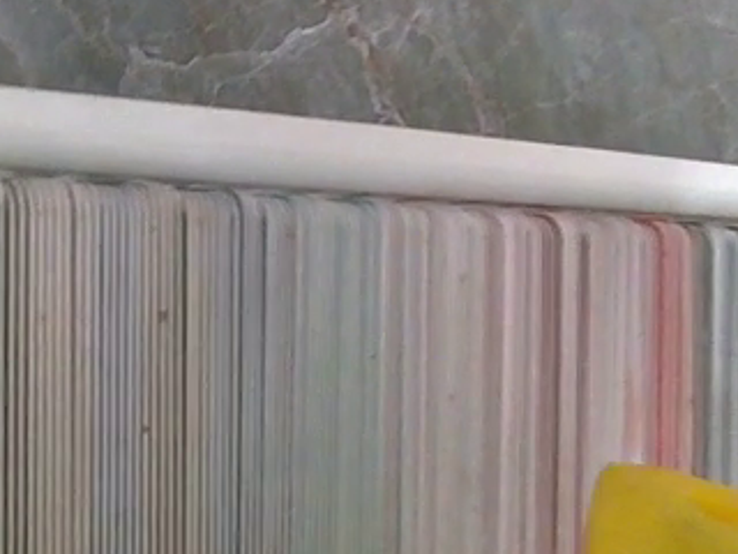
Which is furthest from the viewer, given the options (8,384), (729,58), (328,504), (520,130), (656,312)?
(729,58)

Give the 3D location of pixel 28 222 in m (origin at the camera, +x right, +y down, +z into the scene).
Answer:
(-0.033, -0.005, 0.084)

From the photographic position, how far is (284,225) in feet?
0.33

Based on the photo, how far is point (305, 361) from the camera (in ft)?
0.33

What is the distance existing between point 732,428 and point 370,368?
0.207ft

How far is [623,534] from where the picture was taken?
9.2cm

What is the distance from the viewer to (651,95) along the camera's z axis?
20.9 centimetres

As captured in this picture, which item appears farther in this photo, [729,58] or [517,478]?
[729,58]

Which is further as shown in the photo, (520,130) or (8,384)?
(520,130)

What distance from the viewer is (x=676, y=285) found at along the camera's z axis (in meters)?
0.13

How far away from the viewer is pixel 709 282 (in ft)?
0.45

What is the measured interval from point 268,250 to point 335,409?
2.0cm

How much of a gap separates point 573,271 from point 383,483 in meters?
0.04

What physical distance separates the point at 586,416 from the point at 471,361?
0.067ft

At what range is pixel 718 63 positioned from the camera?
220 mm

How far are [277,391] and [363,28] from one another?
89 millimetres

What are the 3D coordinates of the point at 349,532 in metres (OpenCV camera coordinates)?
(-0.003, 0.029, 0.107)

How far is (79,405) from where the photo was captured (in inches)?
3.47

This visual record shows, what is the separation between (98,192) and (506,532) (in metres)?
0.07

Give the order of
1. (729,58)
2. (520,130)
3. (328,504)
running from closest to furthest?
(328,504) < (520,130) < (729,58)

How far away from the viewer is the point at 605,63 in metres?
0.20

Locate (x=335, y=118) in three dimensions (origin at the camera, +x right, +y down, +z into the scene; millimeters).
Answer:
(-6, -29, 165)

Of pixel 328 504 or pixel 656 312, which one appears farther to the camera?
pixel 656 312
